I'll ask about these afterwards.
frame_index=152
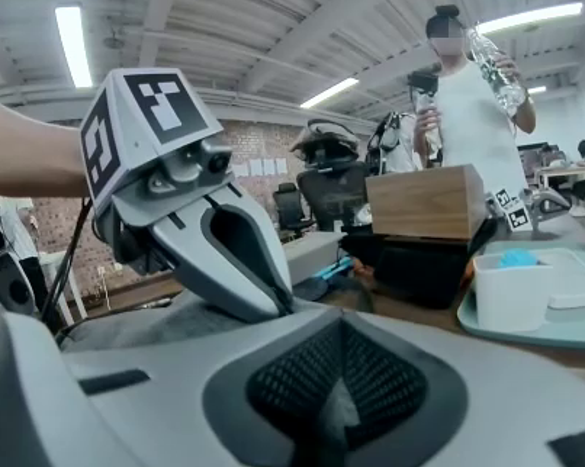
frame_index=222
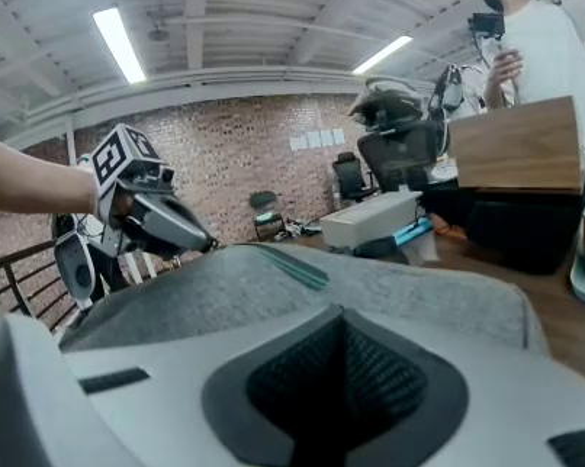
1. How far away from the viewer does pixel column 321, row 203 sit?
Close to 13.2ft.
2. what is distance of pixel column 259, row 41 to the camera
About 8.2ft from the camera.
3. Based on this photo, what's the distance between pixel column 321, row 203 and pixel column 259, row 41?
They're about 9.6ft apart.
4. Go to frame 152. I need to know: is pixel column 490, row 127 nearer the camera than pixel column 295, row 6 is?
Yes
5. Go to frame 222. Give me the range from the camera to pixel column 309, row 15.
Somewhere near 6.6ft.
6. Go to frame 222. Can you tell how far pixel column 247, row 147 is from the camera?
11.1ft, roughly.
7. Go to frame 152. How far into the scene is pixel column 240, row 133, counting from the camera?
It's roughly 12.2ft from the lens.
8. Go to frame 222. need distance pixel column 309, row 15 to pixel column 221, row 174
8.6ft or so.
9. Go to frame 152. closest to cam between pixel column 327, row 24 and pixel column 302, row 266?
Pixel column 302, row 266 sits closer.
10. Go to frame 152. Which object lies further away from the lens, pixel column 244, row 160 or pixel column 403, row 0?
Farther: pixel column 244, row 160
